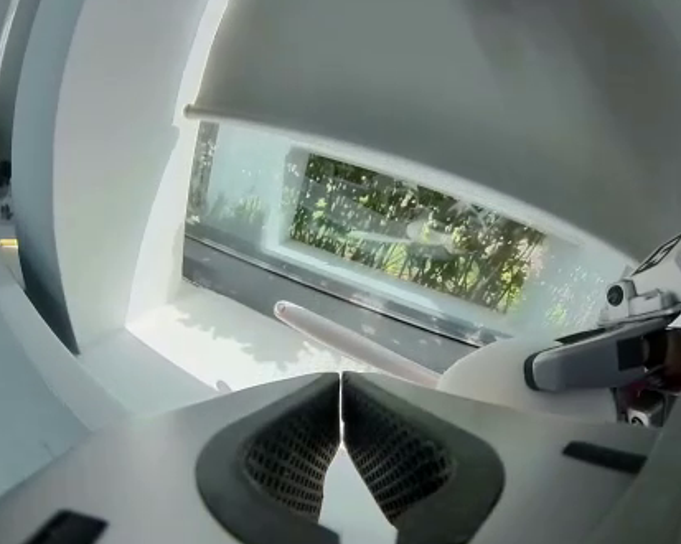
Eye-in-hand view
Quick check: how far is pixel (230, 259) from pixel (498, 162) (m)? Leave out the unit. 0.504
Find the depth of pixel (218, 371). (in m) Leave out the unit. 0.320
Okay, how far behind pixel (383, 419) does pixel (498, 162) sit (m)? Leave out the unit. 0.127
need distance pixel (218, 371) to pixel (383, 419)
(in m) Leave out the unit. 0.318
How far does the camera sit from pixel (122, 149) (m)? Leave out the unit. 0.218
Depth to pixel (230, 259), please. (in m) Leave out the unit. 0.510
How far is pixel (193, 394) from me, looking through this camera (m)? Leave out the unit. 0.276
